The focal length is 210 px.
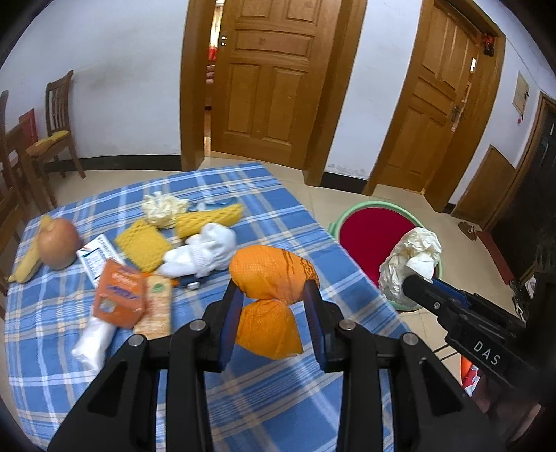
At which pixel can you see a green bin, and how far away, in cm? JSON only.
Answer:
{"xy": [361, 209], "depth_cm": 43.0}

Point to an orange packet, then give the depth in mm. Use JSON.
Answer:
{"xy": [120, 296], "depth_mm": 144}

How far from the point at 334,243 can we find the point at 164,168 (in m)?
1.460

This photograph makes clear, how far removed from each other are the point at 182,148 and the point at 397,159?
5.646 ft

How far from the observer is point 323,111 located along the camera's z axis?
119.0cm

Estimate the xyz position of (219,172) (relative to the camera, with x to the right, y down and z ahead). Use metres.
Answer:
(-0.113, -0.117, 0.412)

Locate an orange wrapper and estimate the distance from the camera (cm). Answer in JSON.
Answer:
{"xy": [271, 278], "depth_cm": 11.0}

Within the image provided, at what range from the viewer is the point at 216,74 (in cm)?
122.2

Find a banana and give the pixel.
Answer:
(28,257)

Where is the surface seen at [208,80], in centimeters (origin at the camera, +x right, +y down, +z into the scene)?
(-51.6, -115.5, 129.3)

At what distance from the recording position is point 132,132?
1147mm

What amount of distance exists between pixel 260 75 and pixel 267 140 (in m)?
0.511

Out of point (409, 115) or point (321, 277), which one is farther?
point (409, 115)

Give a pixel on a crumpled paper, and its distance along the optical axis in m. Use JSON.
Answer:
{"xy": [410, 261], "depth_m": 0.143}

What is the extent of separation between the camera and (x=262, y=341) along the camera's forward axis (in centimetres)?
10.3

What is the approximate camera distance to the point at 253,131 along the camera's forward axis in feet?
4.943

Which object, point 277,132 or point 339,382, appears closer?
point 339,382

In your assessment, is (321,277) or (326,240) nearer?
(321,277)

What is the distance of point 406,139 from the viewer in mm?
1446

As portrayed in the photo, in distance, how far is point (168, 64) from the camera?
33.72 inches

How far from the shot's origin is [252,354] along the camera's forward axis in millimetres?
184

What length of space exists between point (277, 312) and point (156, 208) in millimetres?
234

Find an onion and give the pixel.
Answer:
[57,243]
